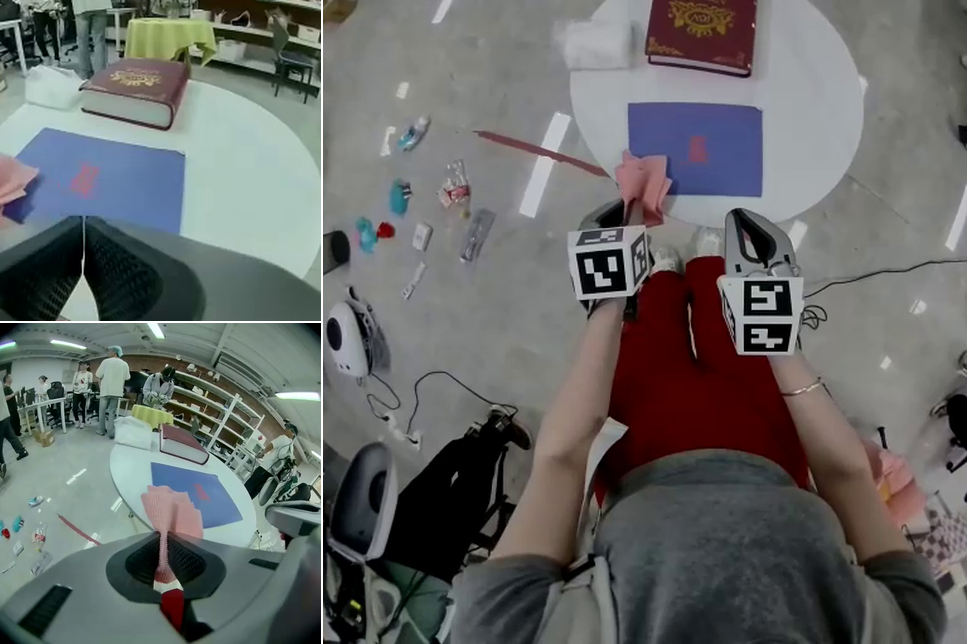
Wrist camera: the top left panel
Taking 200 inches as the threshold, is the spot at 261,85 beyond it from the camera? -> no
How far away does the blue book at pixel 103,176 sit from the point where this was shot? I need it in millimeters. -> 233 millimeters
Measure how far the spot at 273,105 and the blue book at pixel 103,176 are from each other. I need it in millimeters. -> 2155 millimeters
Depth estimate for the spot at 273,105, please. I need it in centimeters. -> 197.7 centimeters
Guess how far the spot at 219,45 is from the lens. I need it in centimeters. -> 246.9 centimeters
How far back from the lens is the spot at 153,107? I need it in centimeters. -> 30.6 centimeters
